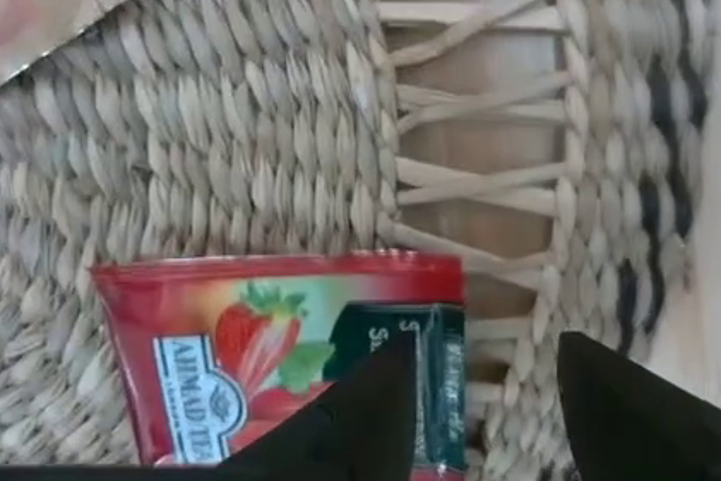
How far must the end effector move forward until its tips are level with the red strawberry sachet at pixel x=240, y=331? Still 0.6 centimeters.
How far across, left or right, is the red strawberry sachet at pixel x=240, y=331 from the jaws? Should be 5.1 centimeters left.
